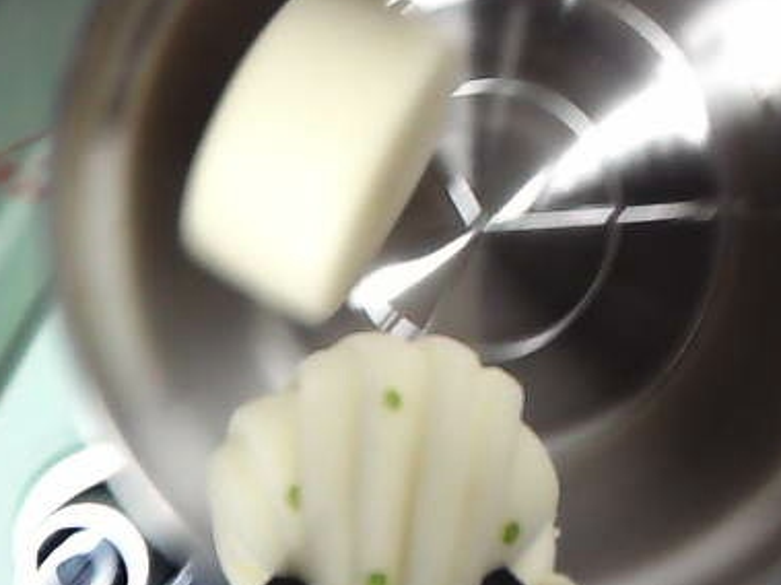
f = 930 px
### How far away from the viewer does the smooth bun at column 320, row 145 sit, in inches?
roughly 6.5in

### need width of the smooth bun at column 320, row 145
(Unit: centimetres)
roughly 4.2cm

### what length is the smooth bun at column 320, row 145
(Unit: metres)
roughly 0.060m

